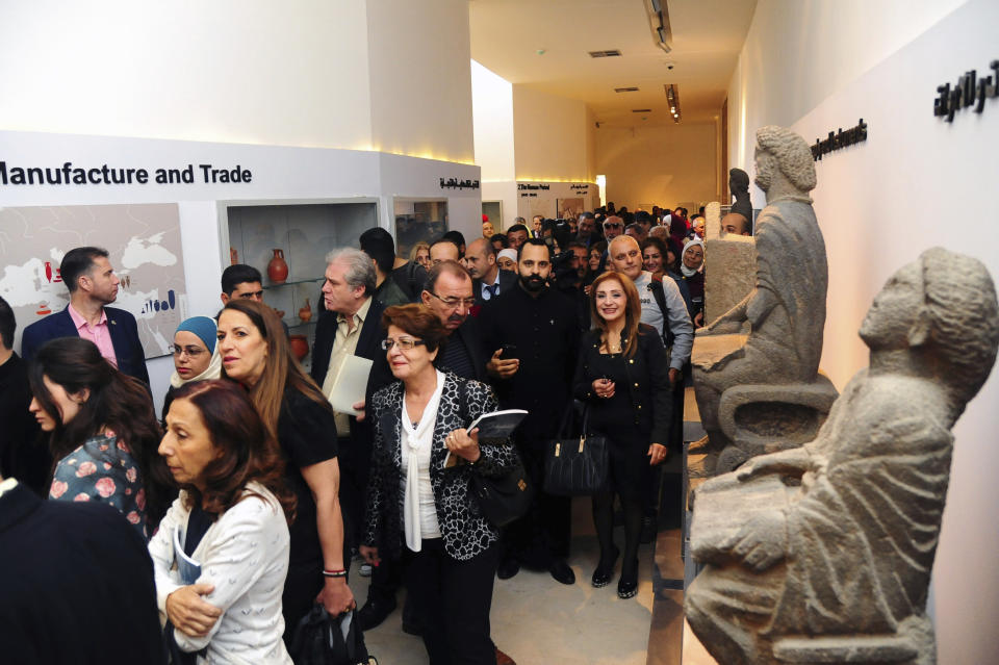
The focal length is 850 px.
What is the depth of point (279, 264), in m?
6.773
